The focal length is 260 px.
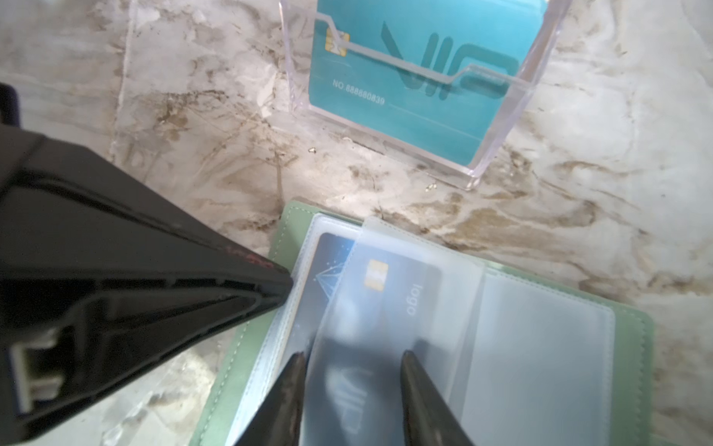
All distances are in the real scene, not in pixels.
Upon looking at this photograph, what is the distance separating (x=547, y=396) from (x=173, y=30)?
0.268 metres

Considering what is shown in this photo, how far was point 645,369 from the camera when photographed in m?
0.103

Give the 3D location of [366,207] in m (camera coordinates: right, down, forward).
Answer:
(0.005, -0.007, 0.127)

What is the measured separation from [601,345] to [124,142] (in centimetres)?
25.0

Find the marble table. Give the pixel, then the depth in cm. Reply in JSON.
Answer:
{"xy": [191, 124], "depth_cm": 14.5}

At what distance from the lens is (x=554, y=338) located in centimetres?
10.3

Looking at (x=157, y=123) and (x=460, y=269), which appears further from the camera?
(x=157, y=123)

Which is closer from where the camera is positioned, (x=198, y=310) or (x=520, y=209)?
(x=198, y=310)

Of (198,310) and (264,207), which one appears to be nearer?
(198,310)

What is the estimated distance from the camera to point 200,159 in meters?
0.139

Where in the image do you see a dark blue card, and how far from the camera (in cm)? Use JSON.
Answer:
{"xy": [392, 310], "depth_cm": 10.3}

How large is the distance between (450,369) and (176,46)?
226 mm

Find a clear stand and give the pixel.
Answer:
(504,127)

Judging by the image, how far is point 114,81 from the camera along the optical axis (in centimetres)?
15.7

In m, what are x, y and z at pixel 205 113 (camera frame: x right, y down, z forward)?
(-0.087, -0.059, 0.146)

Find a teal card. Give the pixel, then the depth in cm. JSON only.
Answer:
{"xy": [429, 120], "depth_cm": 11.4}

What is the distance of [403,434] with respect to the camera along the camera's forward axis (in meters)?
0.094

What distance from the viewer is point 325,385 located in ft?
0.320

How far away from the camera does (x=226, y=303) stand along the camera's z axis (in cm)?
9.7

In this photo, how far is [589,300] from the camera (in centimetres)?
10.9

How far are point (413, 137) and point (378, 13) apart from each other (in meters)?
0.049
